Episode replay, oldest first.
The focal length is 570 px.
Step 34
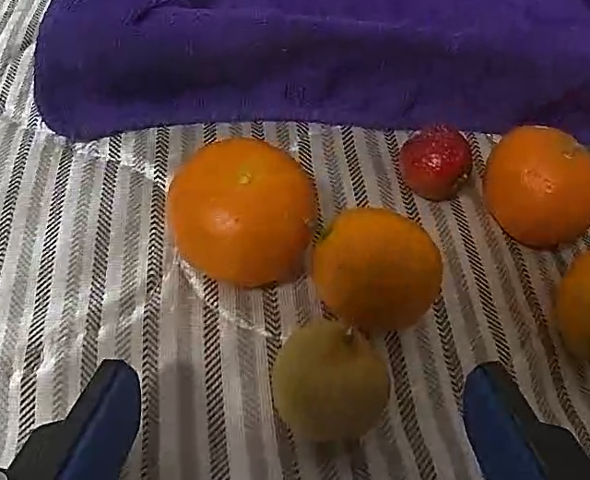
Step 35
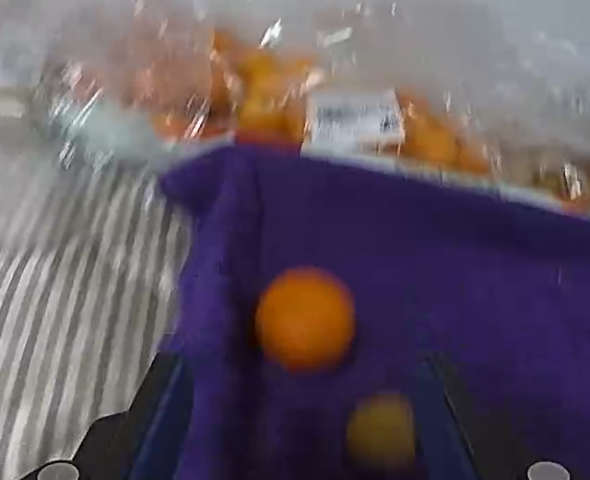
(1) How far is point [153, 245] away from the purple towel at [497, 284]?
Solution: approx 182 millimetres
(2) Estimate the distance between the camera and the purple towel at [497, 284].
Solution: Approximately 296 millimetres.
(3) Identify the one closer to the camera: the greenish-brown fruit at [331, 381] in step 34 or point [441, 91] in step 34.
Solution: The greenish-brown fruit at [331, 381] in step 34 is closest.
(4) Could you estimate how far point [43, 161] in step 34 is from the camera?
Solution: About 170 millimetres from the camera.
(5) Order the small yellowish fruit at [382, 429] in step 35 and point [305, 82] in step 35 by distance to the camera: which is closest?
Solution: That would be the small yellowish fruit at [382, 429] in step 35.
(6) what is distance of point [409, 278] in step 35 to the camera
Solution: Its depth is about 282 millimetres.
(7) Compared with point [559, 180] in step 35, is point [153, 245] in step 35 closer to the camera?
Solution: Yes
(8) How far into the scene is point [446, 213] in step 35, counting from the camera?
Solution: About 298 millimetres.
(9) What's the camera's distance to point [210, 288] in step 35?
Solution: Roughly 208 millimetres from the viewpoint.
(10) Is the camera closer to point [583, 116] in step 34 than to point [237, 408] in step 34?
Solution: No
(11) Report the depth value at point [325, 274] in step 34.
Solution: Estimated at 134 millimetres.
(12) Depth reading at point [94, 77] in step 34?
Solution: 162 millimetres or so.
